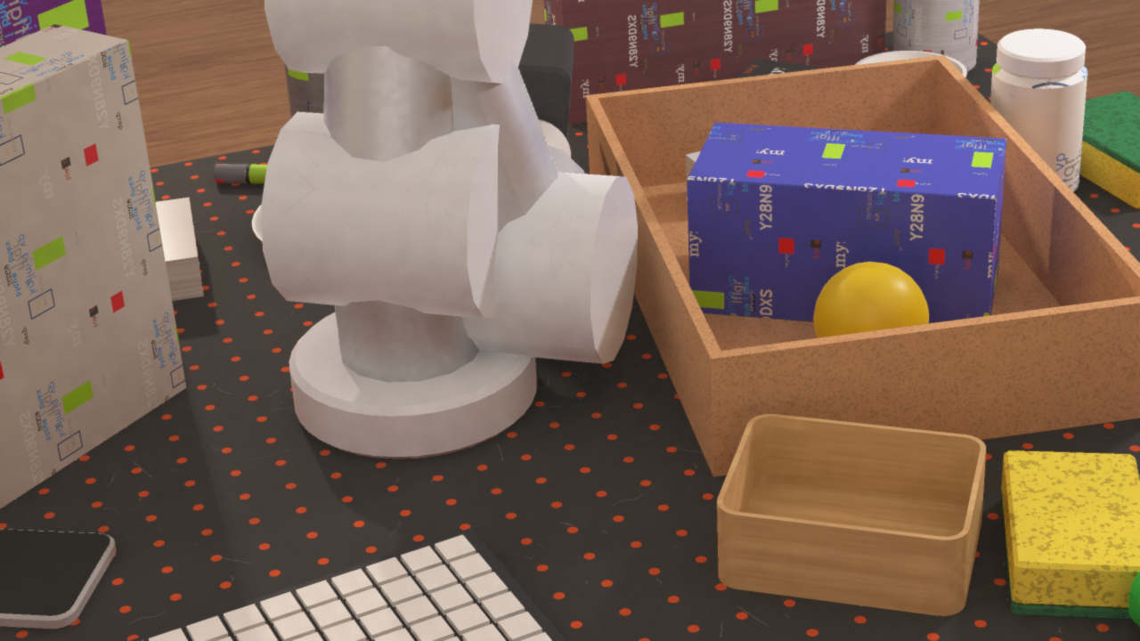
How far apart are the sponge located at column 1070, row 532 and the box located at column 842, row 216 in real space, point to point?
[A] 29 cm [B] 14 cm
[A] 29 cm
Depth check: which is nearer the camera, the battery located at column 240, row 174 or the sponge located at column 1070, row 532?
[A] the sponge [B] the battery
[A] the sponge
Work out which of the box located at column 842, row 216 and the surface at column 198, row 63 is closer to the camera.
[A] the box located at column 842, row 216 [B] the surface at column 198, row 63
[A] the box located at column 842, row 216
